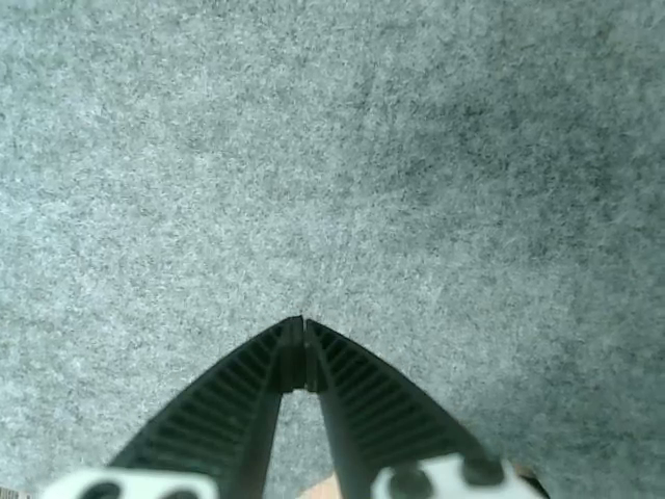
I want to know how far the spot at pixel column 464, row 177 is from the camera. About 191 mm.
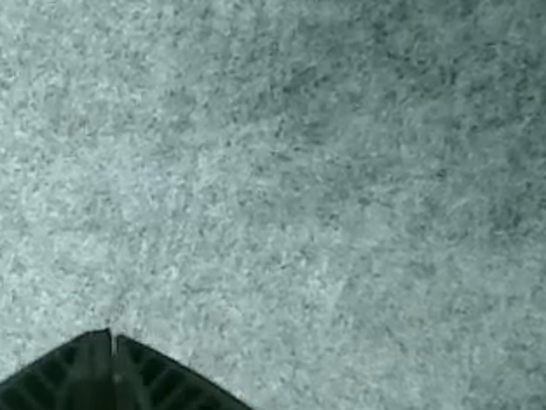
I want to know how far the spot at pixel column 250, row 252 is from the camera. About 203 mm.
